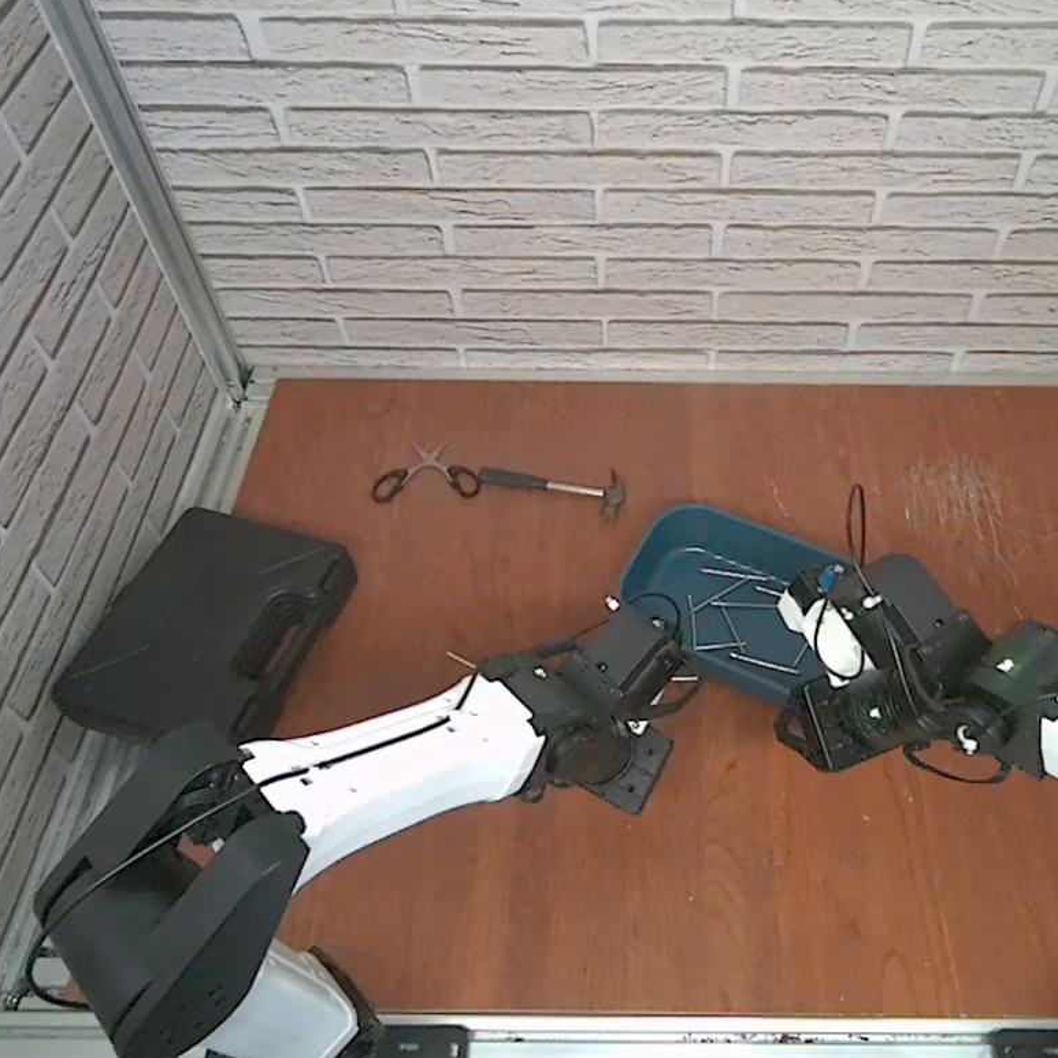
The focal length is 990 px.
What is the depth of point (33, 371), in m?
0.873
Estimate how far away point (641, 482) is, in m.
1.131
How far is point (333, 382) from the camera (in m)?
1.238
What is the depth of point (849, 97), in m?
0.987
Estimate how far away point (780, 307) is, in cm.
118.9
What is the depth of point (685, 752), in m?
0.929
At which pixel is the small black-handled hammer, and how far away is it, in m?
(612, 496), 1.103 m
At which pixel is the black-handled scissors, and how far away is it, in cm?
(389, 486), 112.0 cm
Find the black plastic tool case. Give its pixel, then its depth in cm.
(218, 594), 96.5 cm
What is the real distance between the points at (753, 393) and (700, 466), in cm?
13.7
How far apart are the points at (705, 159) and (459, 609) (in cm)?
53.6
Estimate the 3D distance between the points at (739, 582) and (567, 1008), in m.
0.428
